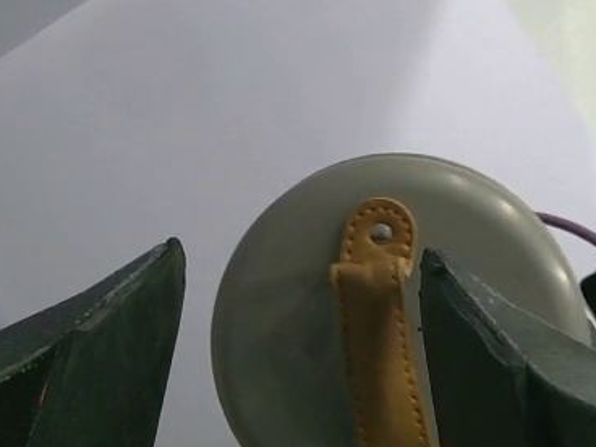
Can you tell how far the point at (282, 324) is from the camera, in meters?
0.174
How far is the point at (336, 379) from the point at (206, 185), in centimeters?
77.8
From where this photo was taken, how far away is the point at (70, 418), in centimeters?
8.8
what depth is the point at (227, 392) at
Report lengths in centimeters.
17.8
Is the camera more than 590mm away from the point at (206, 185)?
Yes.
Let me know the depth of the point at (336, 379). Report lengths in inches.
6.7
